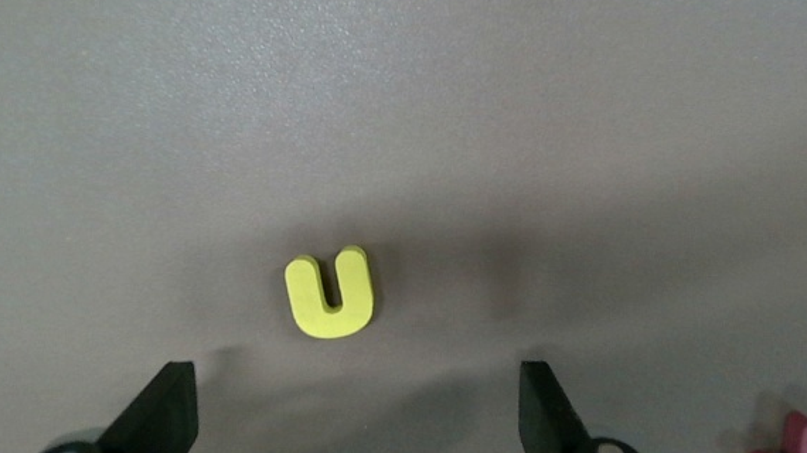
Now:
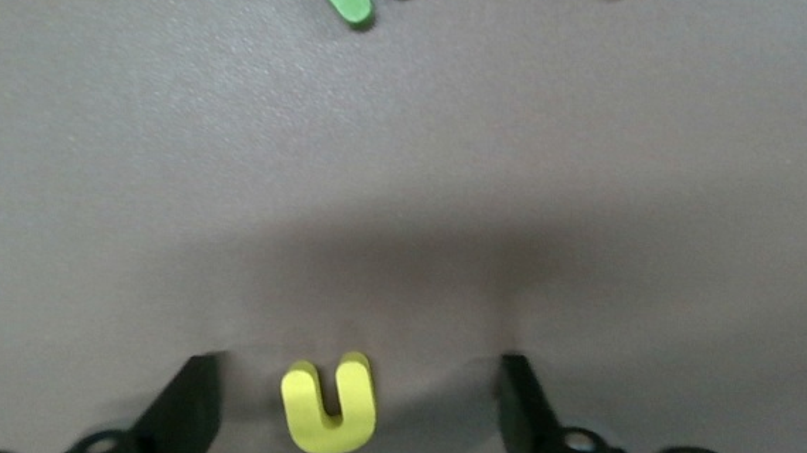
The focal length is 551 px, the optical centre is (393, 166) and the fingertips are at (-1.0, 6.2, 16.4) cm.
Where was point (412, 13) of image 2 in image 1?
out of view
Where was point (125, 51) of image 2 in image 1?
out of view
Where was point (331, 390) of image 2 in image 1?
[332, 281]
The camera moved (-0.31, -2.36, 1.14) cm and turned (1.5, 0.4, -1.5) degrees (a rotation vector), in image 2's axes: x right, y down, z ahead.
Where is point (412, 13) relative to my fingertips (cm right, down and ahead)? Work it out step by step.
Same point in image 1: out of view, so can't triangulate
Depth by eye: about 14.9 cm
Right of the camera = (x - centre x) * depth / focal length = (412 - 393) * 14.9 / 551 = 0.5 cm
Down from the camera = (y - centre y) * depth / focal length = (13 - 166) * 14.9 / 551 = -4.1 cm
Offset = (right, down, depth) - fingertips = (0.5, -4.1, 14.9) - (-1.0, 6.2, 16.4) = (1.5, -10.3, -1.5) cm
Would closing now pinch that exact spot? no
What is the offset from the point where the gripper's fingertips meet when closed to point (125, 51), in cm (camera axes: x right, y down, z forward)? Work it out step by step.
Same point in image 1: out of view, so can't triangulate
Depth by eye: about 14.7 cm
Right of the camera = (x - centre x) * depth / focal length = (125 - 393) * 14.7 / 551 = -7.1 cm
Down from the camera = (y - centre y) * depth / focal length = (51 - 166) * 14.7 / 551 = -3.1 cm
Offset = (right, down, depth) - fingertips = (-7.1, -3.1, 14.7) - (-1.0, 6.2, 16.4) = (-6.1, -9.3, -1.7) cm
Would closing now pinch that exact spot? no
